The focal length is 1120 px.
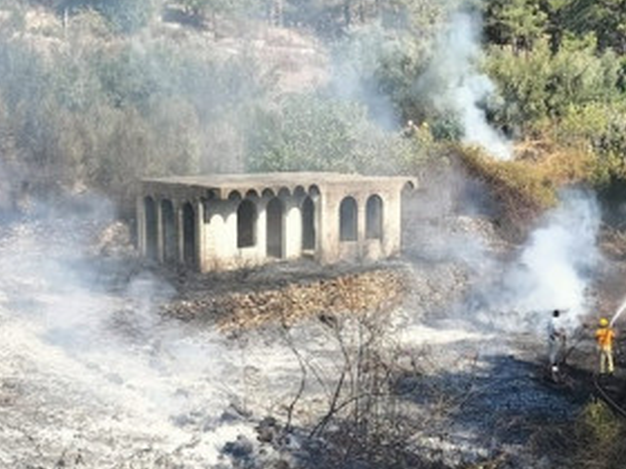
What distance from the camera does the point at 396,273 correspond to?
20.8 metres

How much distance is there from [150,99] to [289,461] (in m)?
21.5

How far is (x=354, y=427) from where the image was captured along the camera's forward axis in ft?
40.5

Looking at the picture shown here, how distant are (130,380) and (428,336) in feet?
17.3

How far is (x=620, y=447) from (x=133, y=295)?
31.9 ft

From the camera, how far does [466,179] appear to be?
1097 inches

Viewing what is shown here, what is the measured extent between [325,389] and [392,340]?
250 cm

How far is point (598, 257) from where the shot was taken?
881 inches

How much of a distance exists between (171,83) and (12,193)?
8220mm

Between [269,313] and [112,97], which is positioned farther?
[112,97]

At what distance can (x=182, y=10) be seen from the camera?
4759 cm

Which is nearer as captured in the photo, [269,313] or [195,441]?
[195,441]

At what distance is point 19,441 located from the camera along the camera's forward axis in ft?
41.3

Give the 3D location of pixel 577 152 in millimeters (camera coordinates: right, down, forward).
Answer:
(7425, -2279, 31261)

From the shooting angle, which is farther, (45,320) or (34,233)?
(34,233)

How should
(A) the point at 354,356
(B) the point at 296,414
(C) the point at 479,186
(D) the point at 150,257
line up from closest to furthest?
1. (B) the point at 296,414
2. (A) the point at 354,356
3. (D) the point at 150,257
4. (C) the point at 479,186

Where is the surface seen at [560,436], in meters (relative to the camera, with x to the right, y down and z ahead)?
(2.87, 2.35, 12.80)

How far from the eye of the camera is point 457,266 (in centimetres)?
2181

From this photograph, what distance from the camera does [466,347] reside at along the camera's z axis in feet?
56.8

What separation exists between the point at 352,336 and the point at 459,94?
17644 mm

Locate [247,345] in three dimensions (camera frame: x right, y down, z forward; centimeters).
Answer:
(-99, 168, 1704)

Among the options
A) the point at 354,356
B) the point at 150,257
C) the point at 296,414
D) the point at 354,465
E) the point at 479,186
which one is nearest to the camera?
the point at 354,465

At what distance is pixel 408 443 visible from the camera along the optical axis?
12071 mm
